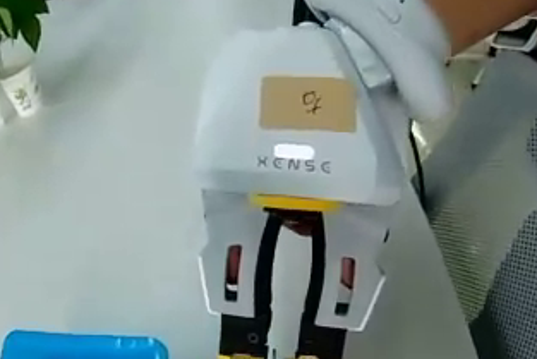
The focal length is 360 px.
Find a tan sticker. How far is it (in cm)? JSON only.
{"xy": [295, 103], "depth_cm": 9.3}
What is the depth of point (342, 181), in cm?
9.3
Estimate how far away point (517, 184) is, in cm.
25.5
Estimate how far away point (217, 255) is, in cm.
16.4
